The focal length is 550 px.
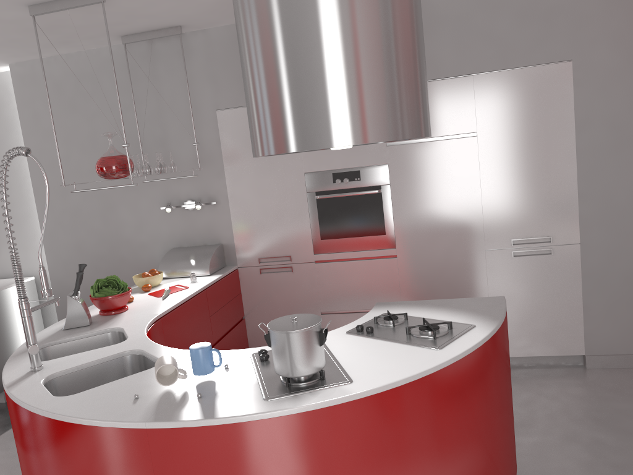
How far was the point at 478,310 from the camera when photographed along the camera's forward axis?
241 cm

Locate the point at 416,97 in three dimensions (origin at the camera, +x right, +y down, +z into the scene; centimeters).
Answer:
(32, -45, 177)

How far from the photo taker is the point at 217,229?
4.13 metres

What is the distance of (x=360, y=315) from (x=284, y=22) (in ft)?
8.81

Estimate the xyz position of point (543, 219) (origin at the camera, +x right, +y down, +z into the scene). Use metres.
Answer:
(1.50, -0.12, 3.63)

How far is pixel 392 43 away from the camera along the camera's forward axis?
1.68 meters

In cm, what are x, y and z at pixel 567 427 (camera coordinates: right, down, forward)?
(139, 105, 303)

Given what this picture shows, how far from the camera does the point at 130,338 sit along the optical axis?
2.61m

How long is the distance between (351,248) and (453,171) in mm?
890

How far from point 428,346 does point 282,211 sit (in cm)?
215

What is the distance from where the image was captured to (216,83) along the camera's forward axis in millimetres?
3937

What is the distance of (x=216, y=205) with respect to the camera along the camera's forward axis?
4.10 meters

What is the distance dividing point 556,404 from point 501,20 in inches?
94.5

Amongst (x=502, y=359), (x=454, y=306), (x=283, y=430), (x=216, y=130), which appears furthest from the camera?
(x=216, y=130)

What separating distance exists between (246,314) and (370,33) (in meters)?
2.91

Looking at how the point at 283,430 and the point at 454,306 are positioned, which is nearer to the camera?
the point at 283,430

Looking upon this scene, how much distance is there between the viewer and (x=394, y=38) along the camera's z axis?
1683 millimetres

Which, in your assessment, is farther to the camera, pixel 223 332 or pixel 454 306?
pixel 223 332

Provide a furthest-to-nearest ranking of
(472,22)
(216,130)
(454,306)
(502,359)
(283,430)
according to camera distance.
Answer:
(216,130) > (472,22) > (454,306) > (502,359) > (283,430)

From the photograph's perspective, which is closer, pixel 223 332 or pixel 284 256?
pixel 223 332

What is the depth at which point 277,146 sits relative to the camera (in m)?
1.75

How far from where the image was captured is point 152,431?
5.58ft

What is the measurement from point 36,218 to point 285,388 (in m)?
3.73
